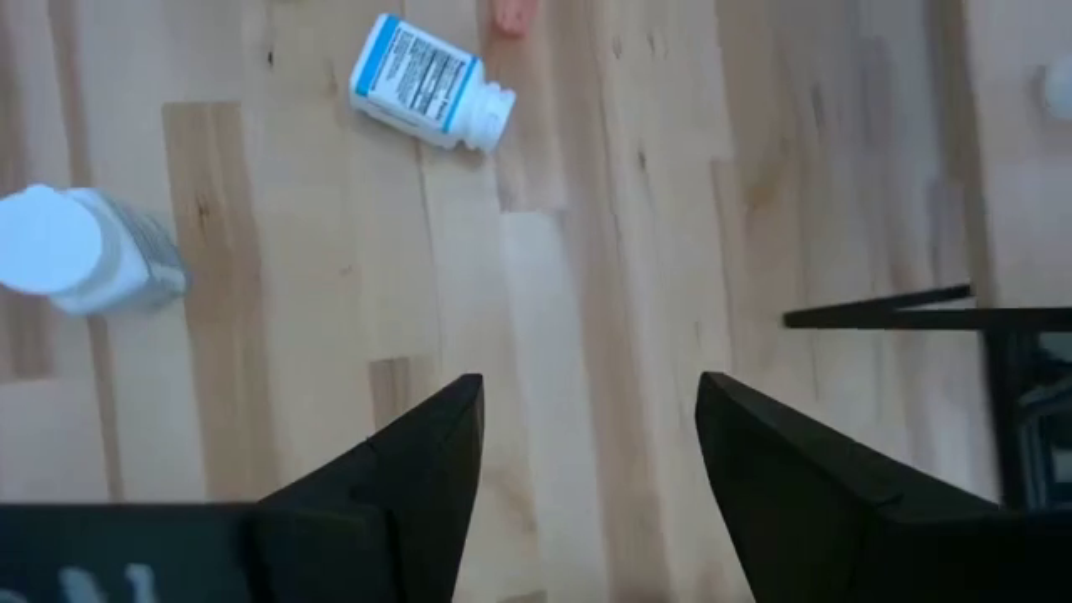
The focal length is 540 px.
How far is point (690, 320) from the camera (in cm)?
37.6
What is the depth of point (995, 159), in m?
0.263
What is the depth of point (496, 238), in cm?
33.6
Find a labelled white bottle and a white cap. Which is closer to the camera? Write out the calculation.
Labelled white bottle: pixel (419, 86), depth ≈ 28.7 cm
White cap: pixel (51, 228), depth ≈ 20.0 cm
Comparison: 20.0 < 28.7
Closer: white cap
